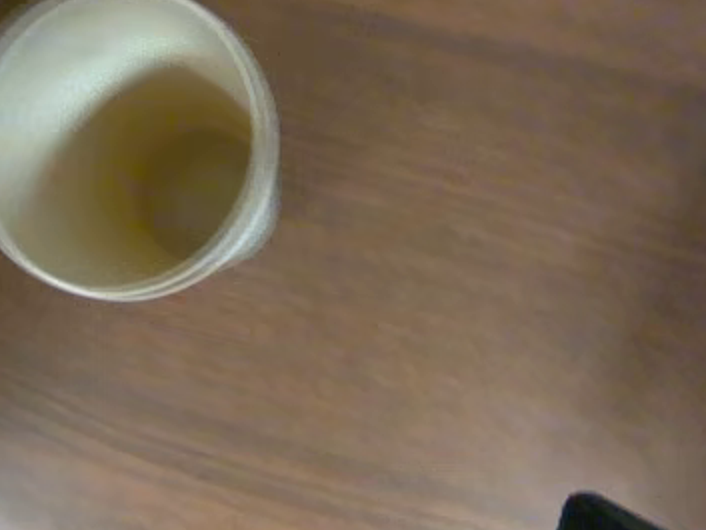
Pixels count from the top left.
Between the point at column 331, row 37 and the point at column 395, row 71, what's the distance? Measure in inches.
1.5 in
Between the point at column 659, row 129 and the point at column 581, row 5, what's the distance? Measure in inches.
3.0 in
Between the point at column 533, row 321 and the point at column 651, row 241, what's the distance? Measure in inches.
2.8 in
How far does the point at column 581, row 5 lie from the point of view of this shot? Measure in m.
0.362 m
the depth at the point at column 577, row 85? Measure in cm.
36.1 cm
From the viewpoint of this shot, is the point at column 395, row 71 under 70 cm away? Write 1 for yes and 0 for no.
1
